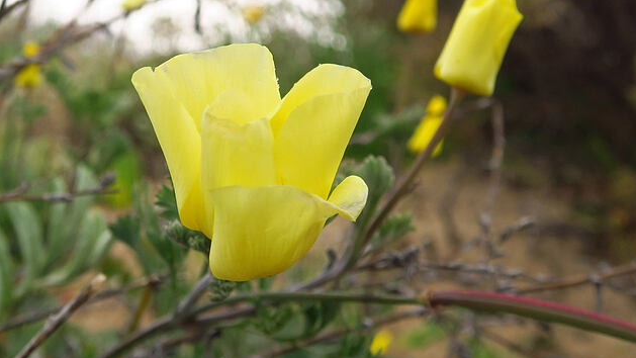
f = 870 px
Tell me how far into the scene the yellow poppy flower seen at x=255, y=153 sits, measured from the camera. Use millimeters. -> It's roughly 120mm from the lens.
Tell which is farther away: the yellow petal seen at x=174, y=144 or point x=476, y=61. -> Probably point x=476, y=61.
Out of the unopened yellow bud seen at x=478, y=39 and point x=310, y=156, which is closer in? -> Point x=310, y=156 is the nearer one.
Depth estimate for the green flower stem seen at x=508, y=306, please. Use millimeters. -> Somewhere near 142mm.
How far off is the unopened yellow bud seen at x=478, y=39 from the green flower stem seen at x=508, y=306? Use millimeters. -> I'd say 62mm.
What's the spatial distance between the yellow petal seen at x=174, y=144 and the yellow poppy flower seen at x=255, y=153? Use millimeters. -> approx 13mm
